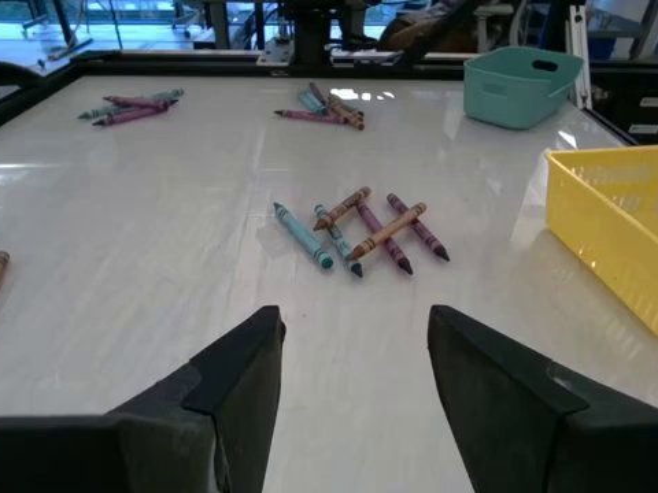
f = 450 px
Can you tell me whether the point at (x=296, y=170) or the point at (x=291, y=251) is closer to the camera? the point at (x=291, y=251)
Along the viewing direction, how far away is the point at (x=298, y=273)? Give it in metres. 0.321 m
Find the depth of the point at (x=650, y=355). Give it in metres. 0.265 m
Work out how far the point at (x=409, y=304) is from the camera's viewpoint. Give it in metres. 0.298 m
